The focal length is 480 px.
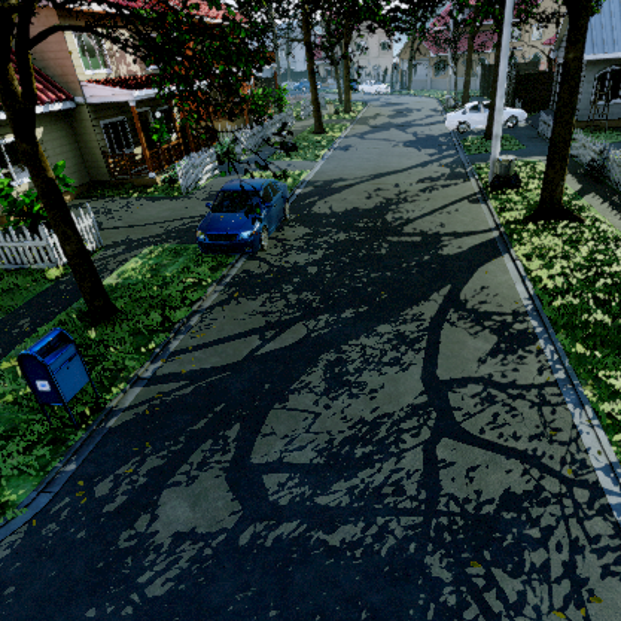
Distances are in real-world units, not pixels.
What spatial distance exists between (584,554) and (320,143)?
92.0 ft

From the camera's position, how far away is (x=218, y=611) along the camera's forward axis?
4320 millimetres

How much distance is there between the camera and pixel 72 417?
7067mm

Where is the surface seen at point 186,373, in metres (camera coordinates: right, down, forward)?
(-2.07, 1.10, 8.25)

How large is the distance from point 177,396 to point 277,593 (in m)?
3.92

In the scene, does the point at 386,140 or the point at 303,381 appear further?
the point at 386,140

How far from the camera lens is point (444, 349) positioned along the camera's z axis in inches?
316

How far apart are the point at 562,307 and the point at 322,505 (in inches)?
239

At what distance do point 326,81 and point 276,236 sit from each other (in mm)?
73149

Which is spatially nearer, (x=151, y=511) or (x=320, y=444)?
(x=151, y=511)

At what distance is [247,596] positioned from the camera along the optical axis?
442 centimetres

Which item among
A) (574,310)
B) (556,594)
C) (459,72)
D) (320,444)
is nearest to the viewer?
(556,594)

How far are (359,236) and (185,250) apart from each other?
16.0 ft

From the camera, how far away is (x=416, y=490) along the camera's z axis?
5320mm

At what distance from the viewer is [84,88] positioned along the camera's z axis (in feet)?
65.4

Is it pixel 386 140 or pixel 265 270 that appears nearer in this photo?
pixel 265 270

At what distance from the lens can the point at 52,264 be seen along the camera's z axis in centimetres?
1289

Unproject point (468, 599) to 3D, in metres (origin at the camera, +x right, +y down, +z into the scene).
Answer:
(1.48, 2.71, 4.07)

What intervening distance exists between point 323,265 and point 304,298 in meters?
1.88

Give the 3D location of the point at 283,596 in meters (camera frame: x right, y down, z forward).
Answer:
(-0.26, 2.78, 4.36)

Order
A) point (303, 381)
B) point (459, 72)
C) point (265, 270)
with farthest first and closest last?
point (459, 72)
point (265, 270)
point (303, 381)

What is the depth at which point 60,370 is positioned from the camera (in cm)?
692

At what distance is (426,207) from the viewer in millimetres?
15816
